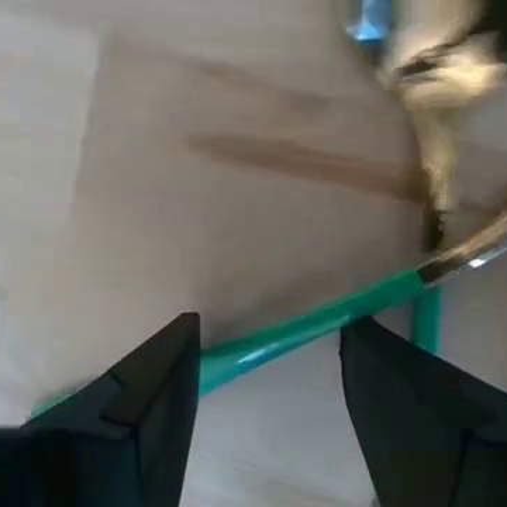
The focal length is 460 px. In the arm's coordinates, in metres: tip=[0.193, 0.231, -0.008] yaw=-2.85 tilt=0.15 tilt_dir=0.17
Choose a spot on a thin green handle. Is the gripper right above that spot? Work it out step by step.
Thin green handle: pixel (318, 317)
Spot straight below the gripper: (274, 332)
Gap right in the image ≈ 0.011 m
Gap up in the image ≈ 0.007 m
Image right, in the arm's axes = (cos(yaw), sin(yaw)) = (cos(-2.85), sin(-2.85)) = (-0.958, -0.287)
Image up, in the arm's axes = (-sin(yaw), cos(yaw)) = (0.287, -0.958)
Move = gap right × image right + gap up × image up = 0.011 × (-0.958, -0.287) + 0.007 × (0.287, -0.958) = (-0.009, -0.010) m
Goal = tip + move = (0.193, 0.231) + (-0.009, -0.010) = (0.184, 0.221) m
Length of the move = √((-0.009)² + (-0.010)²) = 0.013 m
Lined up (within 0.02 m)? 0.013 < 0.02, so yes
